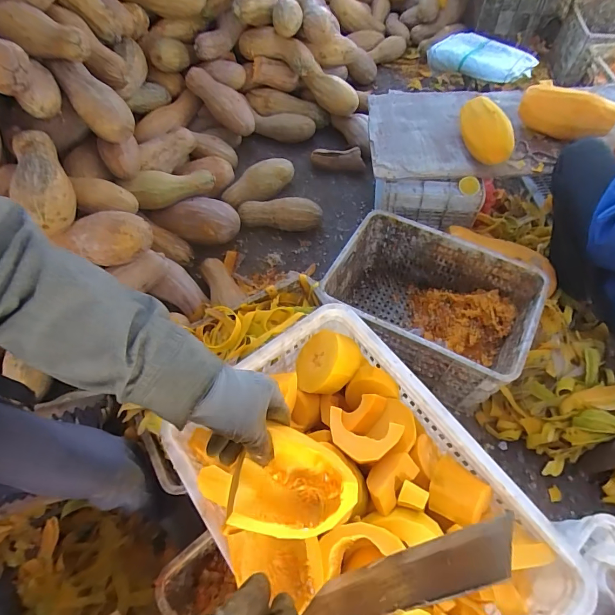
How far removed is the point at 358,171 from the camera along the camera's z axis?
5.601 feet

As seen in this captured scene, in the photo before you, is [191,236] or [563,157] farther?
[191,236]

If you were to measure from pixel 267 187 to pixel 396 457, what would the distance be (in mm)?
1307

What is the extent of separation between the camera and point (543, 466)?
102.1 cm

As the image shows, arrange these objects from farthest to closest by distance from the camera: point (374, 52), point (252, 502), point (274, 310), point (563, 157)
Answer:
point (374, 52)
point (563, 157)
point (274, 310)
point (252, 502)

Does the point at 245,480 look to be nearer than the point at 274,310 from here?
Yes

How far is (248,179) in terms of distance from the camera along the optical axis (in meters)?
1.592

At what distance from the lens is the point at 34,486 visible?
606 millimetres

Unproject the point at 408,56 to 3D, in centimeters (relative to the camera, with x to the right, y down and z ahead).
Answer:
(56.3, -140.0, 212.7)

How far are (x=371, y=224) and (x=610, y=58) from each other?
1527 mm

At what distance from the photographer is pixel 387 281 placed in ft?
4.661

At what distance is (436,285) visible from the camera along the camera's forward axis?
1.327 m

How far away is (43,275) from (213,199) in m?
1.264

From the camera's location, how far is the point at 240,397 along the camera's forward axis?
37.6 cm

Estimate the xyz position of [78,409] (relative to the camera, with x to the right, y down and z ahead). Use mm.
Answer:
(-578, 256, 977)

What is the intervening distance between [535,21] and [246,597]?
2.656 meters

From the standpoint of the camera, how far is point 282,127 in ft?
6.057

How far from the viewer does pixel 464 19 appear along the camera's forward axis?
1.933 meters

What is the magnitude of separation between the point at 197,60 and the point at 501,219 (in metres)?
1.524

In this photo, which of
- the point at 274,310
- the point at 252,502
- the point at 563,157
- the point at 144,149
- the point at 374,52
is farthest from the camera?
the point at 374,52

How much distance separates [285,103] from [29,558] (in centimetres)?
190.7

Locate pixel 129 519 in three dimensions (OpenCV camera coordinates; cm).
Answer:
(-47.7, 57.0, 104.5)

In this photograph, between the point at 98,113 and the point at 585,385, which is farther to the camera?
the point at 98,113
